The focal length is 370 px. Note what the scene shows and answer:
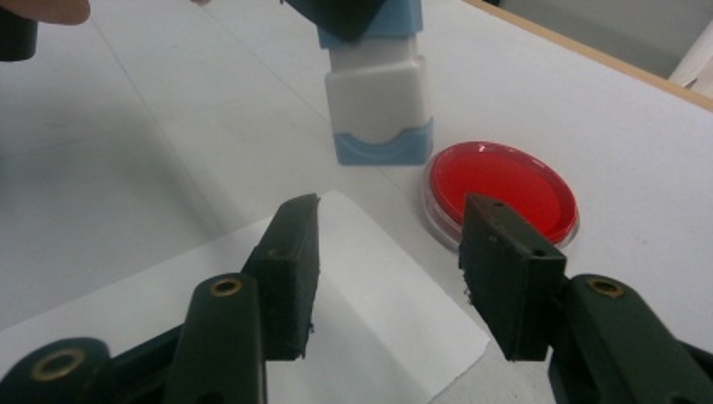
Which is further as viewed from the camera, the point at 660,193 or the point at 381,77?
the point at 660,193

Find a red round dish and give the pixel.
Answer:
(502, 191)

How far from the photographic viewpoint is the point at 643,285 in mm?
174

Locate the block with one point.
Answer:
(377, 89)

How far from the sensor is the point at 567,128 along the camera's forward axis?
0.873ft

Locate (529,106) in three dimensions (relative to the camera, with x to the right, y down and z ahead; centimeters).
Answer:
(13.4, -7.4, 28.4)

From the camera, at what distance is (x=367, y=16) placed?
7.8cm

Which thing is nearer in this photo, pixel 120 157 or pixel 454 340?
pixel 454 340

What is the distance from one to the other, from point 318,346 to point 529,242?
0.092 metres

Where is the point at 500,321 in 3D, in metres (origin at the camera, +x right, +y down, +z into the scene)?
(0.031, 0.025, 0.079)

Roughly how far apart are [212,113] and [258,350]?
0.210 m

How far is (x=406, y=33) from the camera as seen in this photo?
3.21 inches

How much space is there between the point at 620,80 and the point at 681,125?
0.071 m

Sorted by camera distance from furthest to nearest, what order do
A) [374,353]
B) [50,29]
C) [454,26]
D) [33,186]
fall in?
1. [454,26]
2. [50,29]
3. [33,186]
4. [374,353]

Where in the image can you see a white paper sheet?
[372, 312]

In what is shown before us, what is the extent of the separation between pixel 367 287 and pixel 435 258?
3.7 centimetres

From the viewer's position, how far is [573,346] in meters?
0.064

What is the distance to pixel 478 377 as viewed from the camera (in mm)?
135

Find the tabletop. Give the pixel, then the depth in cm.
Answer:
[125, 169], 19.1 cm

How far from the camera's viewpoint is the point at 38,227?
0.529 ft

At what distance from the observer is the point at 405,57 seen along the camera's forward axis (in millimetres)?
85
